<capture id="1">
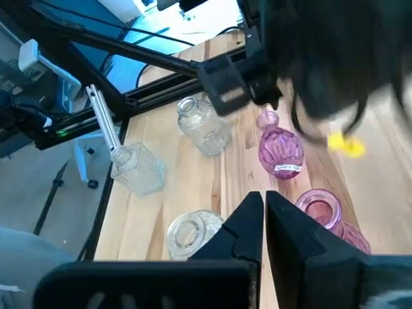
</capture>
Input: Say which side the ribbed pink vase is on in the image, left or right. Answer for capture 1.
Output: Right
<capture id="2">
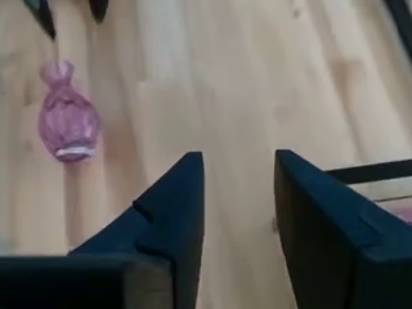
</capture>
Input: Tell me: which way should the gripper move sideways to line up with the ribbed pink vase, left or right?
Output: Left
